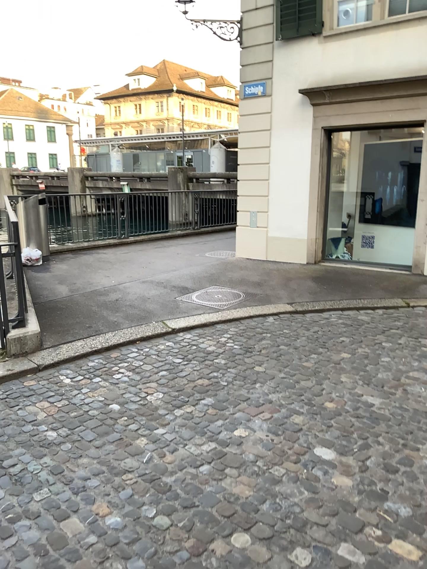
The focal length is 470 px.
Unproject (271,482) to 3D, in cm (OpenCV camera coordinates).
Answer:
(29, 102, 244)

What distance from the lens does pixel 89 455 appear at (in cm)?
277

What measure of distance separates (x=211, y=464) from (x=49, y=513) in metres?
0.86

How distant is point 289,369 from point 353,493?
1600mm

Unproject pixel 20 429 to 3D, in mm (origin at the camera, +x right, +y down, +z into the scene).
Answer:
(-1273, 958, 3107)

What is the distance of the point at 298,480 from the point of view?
244 centimetres

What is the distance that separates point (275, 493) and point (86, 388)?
1883 mm

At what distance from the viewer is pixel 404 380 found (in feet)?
11.7

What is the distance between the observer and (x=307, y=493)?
2.33 meters

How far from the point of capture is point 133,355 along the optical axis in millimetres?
4363

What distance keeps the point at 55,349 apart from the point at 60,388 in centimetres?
87

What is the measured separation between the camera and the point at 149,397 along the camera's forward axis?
138 inches

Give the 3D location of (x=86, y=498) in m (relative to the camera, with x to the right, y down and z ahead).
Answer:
(-0.64, 1.09, 2.39)

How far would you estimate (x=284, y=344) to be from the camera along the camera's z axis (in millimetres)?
4445

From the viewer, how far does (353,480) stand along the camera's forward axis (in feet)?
7.93

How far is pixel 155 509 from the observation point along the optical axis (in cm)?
229
